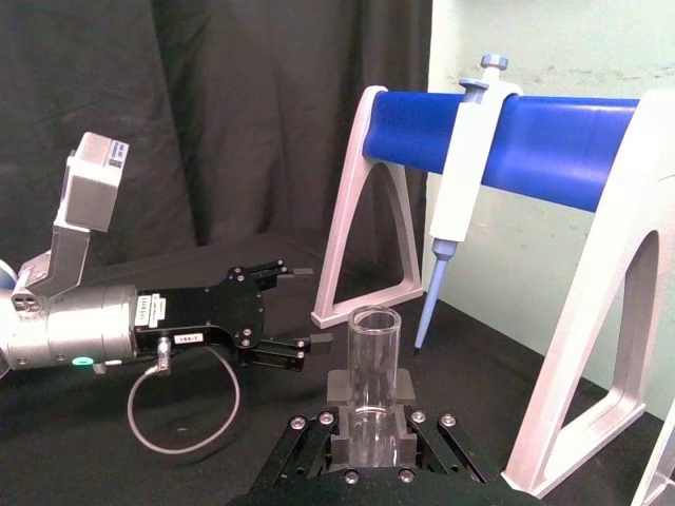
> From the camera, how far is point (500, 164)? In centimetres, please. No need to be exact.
31
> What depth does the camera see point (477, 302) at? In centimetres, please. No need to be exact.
91
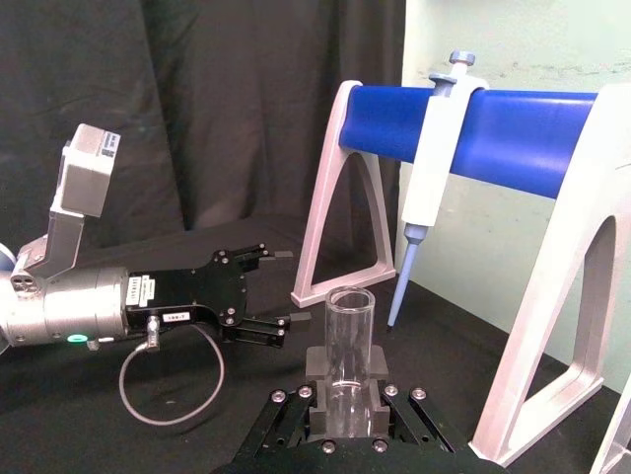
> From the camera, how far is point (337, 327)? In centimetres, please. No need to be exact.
14
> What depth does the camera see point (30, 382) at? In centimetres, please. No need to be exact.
39
